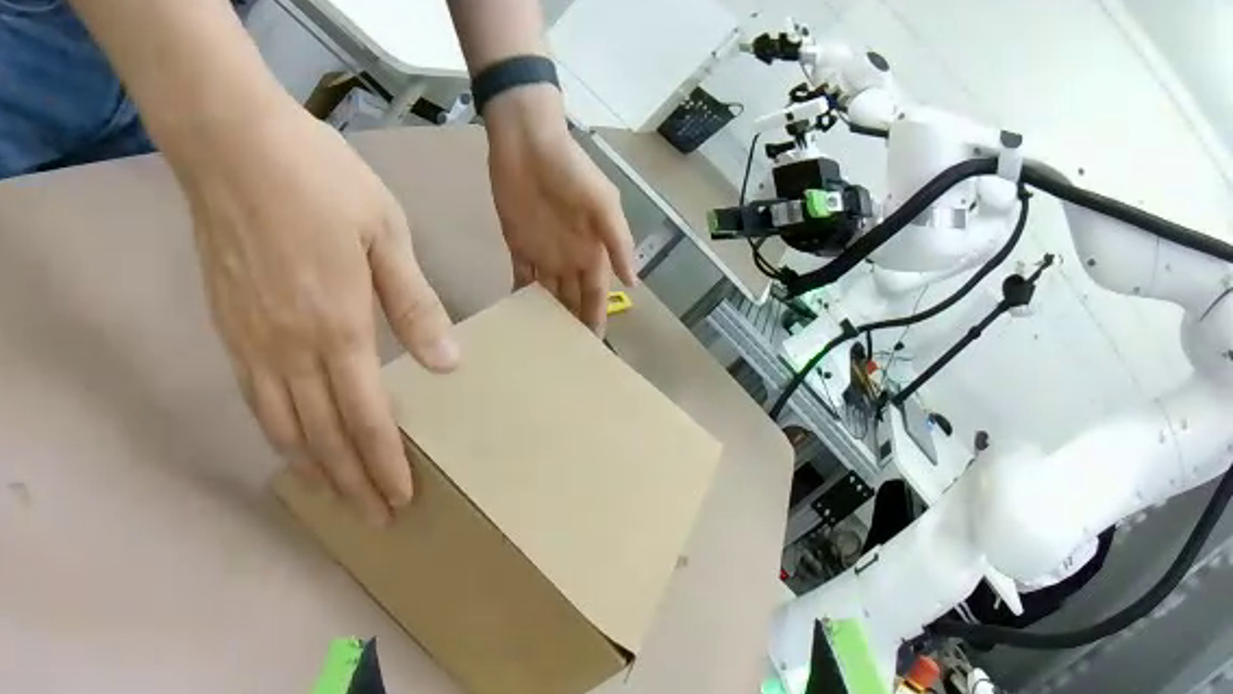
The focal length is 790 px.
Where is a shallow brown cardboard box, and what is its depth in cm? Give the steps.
Location: (525, 566)
Edges: (387, 366), (648, 622)
Size in the image = √((648 − 387)² + (622 − 366)²) = 366 px
Real size ≈ 18.0 cm
Depth = focal length × real size ÷ size in the image = 790 × 18.0 ÷ 366 = 38.9 cm
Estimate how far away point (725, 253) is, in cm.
191.2
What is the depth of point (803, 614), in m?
0.871
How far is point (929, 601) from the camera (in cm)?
77.9
